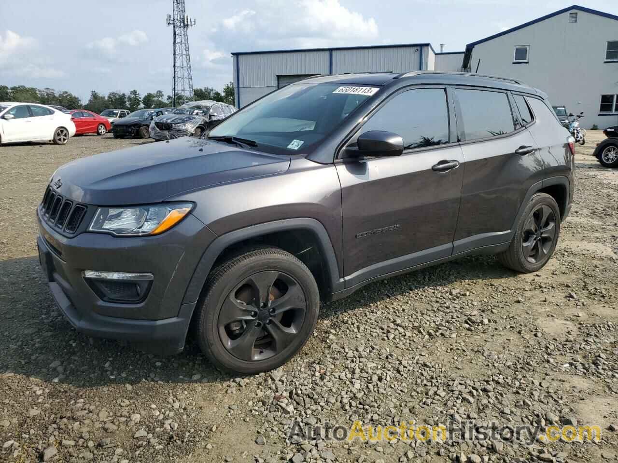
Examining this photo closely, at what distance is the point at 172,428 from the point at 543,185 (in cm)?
371

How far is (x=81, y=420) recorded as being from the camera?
2.55 metres

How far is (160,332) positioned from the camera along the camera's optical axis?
2633mm

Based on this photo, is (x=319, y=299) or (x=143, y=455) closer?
(x=143, y=455)

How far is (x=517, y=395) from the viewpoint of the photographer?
2.84 metres

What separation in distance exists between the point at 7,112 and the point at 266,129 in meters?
16.3

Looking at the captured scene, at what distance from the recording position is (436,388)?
289cm

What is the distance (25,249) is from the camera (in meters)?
5.15

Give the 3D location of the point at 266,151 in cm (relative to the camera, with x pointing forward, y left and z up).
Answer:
(325, 28, 53)

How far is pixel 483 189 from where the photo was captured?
154 inches

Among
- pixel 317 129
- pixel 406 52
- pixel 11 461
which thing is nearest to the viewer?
pixel 11 461

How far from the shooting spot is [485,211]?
4.00 metres

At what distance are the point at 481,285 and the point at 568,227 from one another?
2.78 m

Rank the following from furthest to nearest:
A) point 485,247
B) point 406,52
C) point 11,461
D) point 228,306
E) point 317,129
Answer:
point 406,52 > point 485,247 > point 317,129 > point 228,306 > point 11,461

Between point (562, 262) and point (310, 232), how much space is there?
11.0ft

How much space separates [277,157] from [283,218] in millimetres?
459

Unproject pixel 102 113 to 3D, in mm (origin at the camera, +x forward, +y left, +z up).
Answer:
(27766, 11654, 6650)

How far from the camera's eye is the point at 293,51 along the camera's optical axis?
37.0 metres

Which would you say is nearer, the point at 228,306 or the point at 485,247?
the point at 228,306

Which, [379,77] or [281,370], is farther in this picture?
[379,77]

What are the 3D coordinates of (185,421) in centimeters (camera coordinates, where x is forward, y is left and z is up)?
(258, 65, -100)

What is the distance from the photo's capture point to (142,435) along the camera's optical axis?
2469mm

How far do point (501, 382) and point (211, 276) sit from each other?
1.84 m
